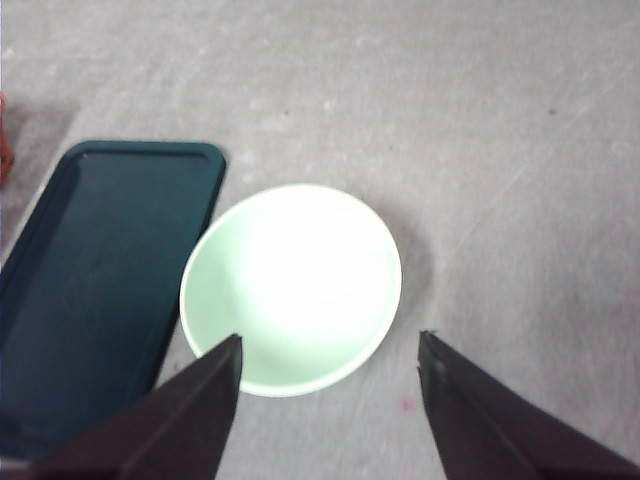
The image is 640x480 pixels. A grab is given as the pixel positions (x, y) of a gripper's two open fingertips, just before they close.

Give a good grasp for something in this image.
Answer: [[343, 268], [399, 237]]

